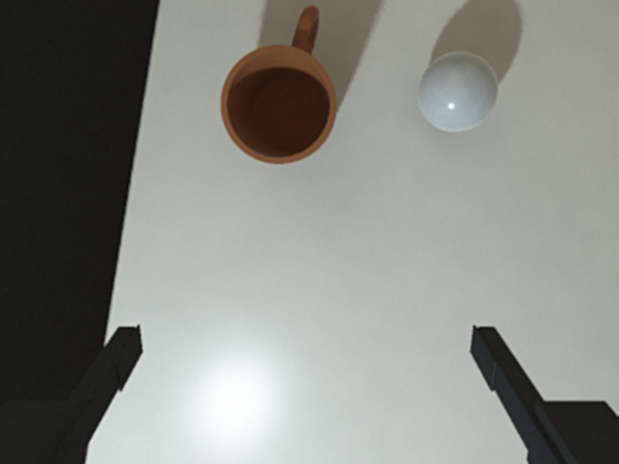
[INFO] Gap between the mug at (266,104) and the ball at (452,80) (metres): 0.061
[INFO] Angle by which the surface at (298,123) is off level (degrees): 0
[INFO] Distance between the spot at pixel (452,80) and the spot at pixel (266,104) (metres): 0.145
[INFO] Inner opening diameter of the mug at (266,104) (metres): 0.067
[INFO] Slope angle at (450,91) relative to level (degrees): 22
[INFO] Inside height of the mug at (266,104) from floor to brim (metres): 0.081
